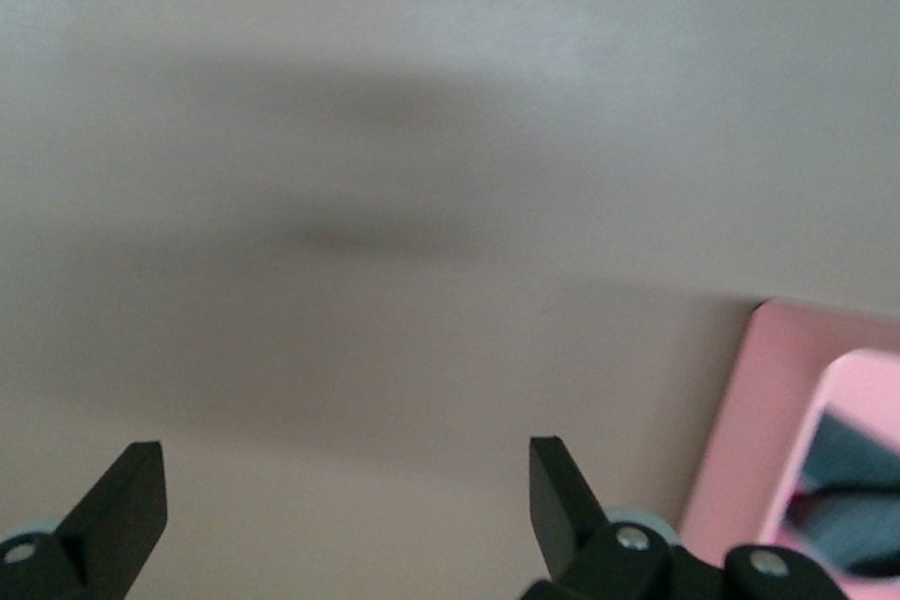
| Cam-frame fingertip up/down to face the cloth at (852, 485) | Down |
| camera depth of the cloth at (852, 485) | 0.416 meters |
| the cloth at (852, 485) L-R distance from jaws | 0.325 meters to the right |
